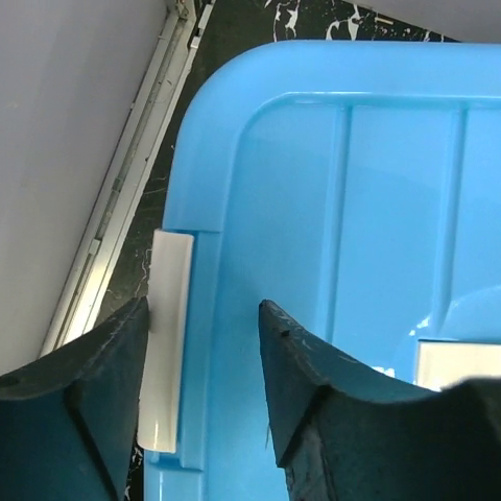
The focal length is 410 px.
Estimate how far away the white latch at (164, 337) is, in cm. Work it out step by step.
Actual size ≈ 7.9 cm
Edge pixels: (155, 451), (173, 233)
Size in pixels = √((173 − 155)² + (451 − 233)²) = 219 px
Depth = focal length × actual size ÷ size in pixels = 410 × 7.9 ÷ 219 = 14.8 cm
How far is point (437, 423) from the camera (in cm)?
4.0
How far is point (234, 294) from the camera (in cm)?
15.2
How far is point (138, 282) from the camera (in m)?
0.341
